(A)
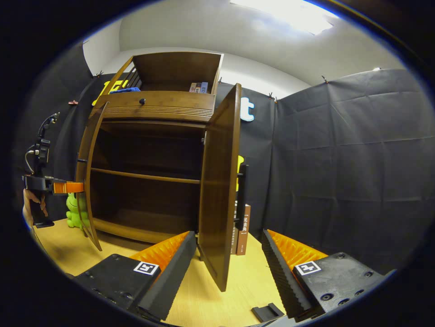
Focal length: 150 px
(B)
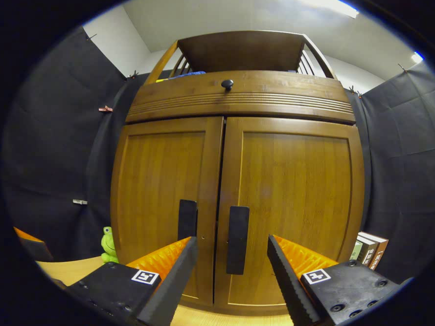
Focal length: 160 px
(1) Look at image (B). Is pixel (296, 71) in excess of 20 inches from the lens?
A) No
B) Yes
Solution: B
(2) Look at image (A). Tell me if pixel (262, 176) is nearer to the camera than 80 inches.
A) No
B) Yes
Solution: B
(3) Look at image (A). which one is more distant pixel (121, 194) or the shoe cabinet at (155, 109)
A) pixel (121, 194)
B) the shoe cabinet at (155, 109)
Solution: A
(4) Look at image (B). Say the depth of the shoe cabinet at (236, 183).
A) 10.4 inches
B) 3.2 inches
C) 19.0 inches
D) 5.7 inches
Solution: A
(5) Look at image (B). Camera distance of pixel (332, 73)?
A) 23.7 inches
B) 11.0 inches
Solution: B
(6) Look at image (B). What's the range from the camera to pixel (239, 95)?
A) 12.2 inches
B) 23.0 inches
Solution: A
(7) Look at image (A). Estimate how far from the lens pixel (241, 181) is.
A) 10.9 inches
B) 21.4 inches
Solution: A
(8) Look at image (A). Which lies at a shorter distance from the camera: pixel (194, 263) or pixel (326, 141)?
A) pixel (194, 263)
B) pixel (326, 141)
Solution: A
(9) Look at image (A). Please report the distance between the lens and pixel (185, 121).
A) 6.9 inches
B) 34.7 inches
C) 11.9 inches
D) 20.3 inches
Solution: D
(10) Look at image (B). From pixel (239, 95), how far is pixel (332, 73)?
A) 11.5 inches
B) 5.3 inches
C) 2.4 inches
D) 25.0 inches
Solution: A
